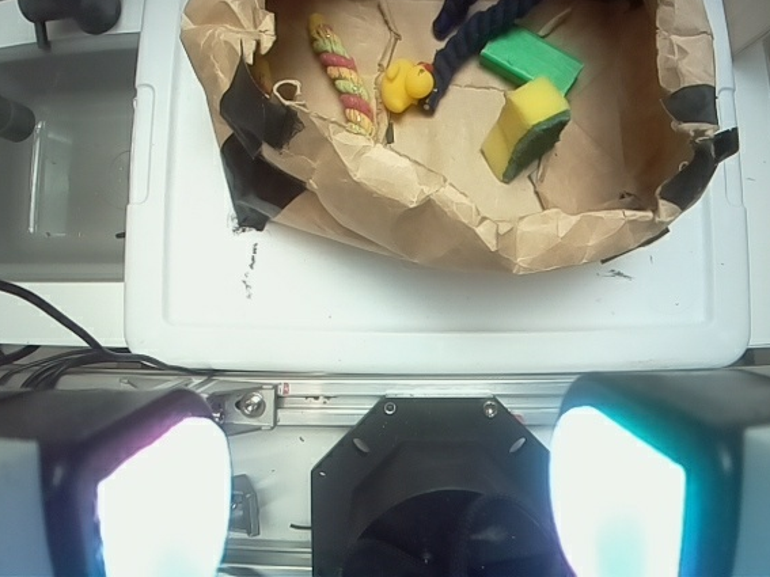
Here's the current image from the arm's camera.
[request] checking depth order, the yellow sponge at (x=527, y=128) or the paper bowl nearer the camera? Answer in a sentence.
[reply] Looking at the yellow sponge at (x=527, y=128) and the paper bowl, the camera sits closer to the paper bowl.
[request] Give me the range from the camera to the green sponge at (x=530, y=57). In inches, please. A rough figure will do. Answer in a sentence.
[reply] The green sponge at (x=530, y=57) is at a depth of 11 inches.
